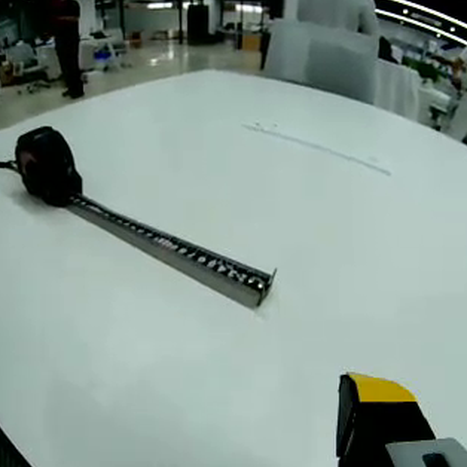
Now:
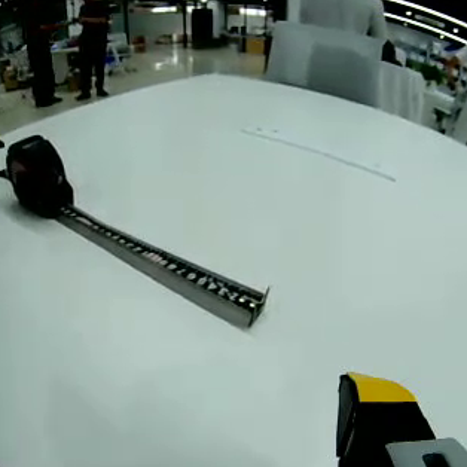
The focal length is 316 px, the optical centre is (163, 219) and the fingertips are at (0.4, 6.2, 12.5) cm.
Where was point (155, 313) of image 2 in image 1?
[167, 294]
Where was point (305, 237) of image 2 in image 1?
[308, 224]
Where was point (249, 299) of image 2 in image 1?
[257, 280]
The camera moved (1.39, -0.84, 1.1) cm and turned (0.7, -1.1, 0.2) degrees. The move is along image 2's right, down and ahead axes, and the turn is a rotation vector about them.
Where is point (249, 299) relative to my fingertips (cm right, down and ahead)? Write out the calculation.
Same point in image 1: (257, 280)
Lens distortion: small
Corrected for the turn = (257, 280) rotated by (-0.7, 1.1, -0.2) degrees = (264, 284)
Shift in x = 264 − 249 = 15 px
Pixels from centre = 264 − 163 = 101 px
Depth = (focal length × move right − pixels from centre × move ahead) ÷ shift = (316 × 1.39 − 101 × 1.1) ÷ 15 = (439.24 − 111.1) ÷ 15 = 328.14 ÷ 15 = 21.9 cm
Right of the camera ≈ 6.3 cm
Down from the camera ≈ 5.8 cm
From the fingertips = (right, down, depth) − fingertips = (6.3, 5.8, 21.9) − (0.4, 6.2, 12.5) = (5.9, -0.4, 9.4) cm
Is that point where the fingertips would close? no
